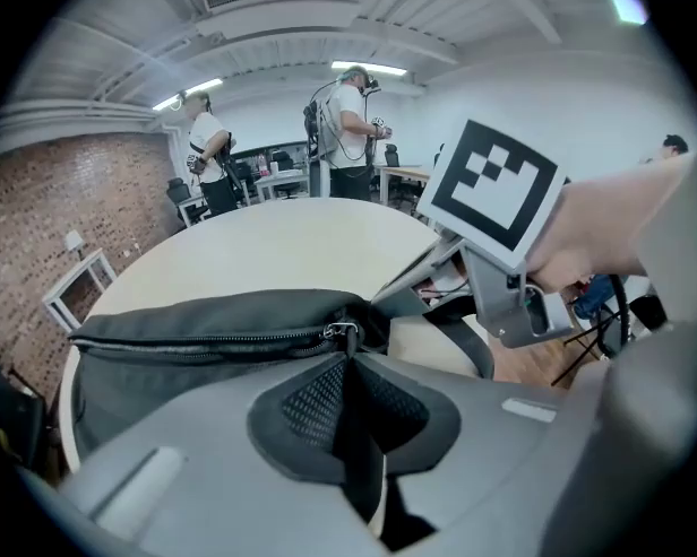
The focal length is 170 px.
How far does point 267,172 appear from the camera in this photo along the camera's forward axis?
1786 mm

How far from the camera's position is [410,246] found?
339mm

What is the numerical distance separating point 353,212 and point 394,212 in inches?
4.96

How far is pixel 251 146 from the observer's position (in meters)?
2.903

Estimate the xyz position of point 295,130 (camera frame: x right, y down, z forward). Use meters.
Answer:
(-1.191, -3.310, 2.958)

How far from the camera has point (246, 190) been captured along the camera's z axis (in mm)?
2760

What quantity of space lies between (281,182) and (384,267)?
2.065 meters

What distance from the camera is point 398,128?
3.035 meters

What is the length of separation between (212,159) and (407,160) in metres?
3.919

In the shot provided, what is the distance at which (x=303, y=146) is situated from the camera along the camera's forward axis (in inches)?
129.05

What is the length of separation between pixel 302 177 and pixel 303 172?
5.63 inches

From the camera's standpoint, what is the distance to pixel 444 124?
88.17 inches

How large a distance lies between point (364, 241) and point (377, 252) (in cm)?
5.2

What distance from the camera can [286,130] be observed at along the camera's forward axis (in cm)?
290.8

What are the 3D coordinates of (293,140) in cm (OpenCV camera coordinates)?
(-126.5, -314.3, 311.2)

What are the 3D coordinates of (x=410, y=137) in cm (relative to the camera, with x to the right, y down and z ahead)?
(140.7, -321.4, 303.7)

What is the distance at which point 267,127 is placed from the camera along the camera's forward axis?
2725 millimetres
